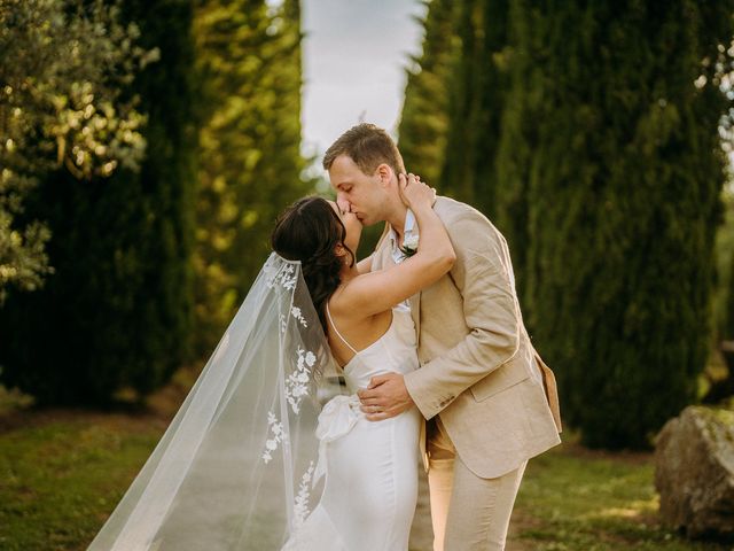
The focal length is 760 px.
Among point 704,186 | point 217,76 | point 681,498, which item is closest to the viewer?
point 681,498

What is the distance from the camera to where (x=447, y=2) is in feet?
67.3

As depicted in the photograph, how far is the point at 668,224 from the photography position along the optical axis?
750cm

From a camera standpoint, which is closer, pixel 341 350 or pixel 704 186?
pixel 341 350

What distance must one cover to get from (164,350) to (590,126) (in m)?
5.32

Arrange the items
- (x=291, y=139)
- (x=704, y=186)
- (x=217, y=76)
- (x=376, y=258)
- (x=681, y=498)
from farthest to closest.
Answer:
(x=291, y=139) > (x=217, y=76) > (x=704, y=186) > (x=681, y=498) > (x=376, y=258)

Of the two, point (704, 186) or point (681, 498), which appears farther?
point (704, 186)

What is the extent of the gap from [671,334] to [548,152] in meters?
2.31

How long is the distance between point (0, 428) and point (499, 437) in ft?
20.4

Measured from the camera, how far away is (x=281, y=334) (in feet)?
10.4

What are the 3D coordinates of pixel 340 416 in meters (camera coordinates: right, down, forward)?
(-0.11, 0.59, 3.18)

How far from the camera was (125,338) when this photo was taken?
8.38 metres

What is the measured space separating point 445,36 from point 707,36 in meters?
14.1

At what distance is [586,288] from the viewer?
311 inches

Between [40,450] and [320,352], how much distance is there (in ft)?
15.7

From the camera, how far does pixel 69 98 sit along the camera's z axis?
5.59m

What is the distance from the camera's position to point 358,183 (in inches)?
132

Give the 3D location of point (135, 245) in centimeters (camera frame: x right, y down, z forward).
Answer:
(-256, -34, 839)

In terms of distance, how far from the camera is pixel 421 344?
3283 millimetres

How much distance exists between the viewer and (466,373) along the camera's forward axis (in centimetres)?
302

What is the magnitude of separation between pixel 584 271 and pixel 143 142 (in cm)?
455

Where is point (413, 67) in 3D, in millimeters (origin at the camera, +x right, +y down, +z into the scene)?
(1413, -6332, 23031)

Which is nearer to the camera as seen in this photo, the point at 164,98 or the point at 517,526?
the point at 517,526
